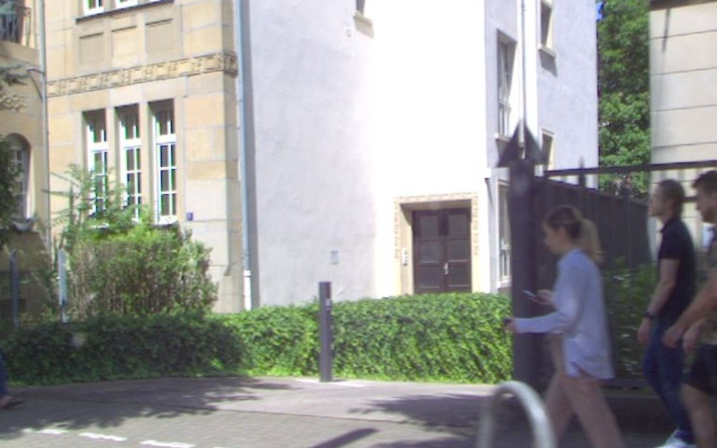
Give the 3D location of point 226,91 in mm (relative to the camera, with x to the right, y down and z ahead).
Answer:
(-2377, -2253, 16425)

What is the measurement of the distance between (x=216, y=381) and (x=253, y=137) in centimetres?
639

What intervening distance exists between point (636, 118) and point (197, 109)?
55.5ft

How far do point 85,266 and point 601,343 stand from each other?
480 inches

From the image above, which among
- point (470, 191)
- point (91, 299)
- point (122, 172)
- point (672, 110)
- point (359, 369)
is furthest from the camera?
point (470, 191)

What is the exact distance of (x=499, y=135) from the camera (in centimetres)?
2077

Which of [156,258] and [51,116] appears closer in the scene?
[156,258]

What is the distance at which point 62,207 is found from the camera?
18203mm

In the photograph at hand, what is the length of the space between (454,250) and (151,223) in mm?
9462

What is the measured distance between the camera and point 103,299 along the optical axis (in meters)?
15.6

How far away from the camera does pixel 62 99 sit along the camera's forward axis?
18293 mm

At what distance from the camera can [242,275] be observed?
1652cm

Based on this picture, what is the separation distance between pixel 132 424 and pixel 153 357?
4.09 meters

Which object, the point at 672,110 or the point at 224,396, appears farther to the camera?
the point at 672,110

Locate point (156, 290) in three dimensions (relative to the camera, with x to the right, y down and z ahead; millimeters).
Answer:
(-3582, 1151, 16087)

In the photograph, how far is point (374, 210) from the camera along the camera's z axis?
69.9ft

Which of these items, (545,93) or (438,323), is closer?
(438,323)

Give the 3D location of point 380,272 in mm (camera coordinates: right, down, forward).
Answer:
(518, 1133, 21397)

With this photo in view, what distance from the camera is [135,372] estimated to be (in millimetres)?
11957

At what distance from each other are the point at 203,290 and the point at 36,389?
5634 mm

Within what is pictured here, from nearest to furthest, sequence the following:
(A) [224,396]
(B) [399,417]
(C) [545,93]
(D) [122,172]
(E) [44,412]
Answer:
(B) [399,417] < (E) [44,412] < (A) [224,396] < (D) [122,172] < (C) [545,93]

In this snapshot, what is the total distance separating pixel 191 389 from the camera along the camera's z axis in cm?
1069

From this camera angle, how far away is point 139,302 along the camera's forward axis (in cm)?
1590
